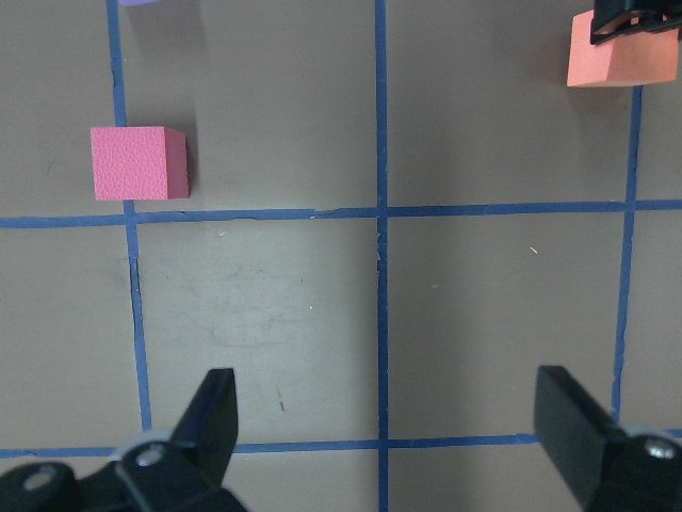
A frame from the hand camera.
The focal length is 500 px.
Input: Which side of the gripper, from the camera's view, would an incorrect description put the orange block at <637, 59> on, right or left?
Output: left
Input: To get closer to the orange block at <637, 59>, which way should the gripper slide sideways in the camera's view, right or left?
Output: right
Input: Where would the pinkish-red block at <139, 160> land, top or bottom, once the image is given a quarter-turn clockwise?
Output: top
